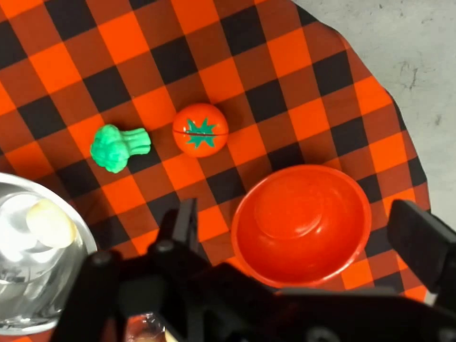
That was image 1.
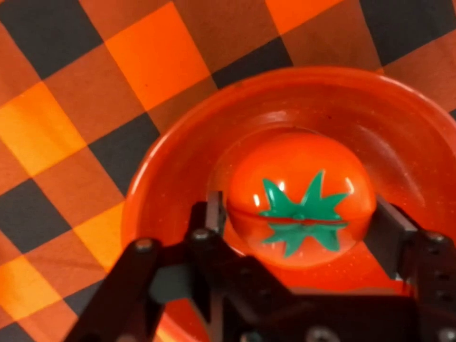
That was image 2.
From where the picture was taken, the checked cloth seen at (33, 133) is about 195mm away.
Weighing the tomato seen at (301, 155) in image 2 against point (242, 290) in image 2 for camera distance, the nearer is point (242, 290) in image 2.
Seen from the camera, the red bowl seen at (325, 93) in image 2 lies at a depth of 142mm.
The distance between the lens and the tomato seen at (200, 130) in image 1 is 362mm.
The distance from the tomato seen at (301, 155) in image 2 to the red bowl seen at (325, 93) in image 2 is 27mm.
